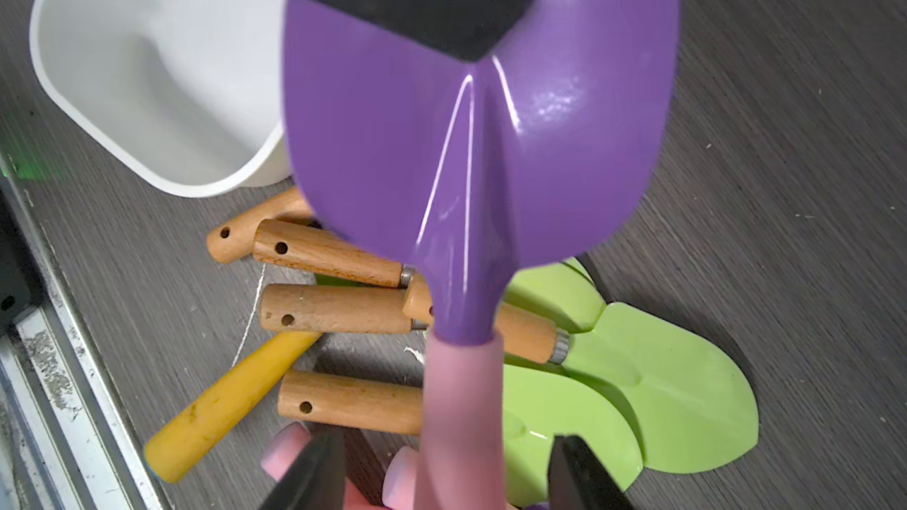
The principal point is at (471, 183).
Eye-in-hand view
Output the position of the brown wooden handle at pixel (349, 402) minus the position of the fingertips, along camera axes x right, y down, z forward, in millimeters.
-55, 53, 151
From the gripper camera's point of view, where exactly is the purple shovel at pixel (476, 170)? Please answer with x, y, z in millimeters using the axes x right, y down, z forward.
4, -3, 94
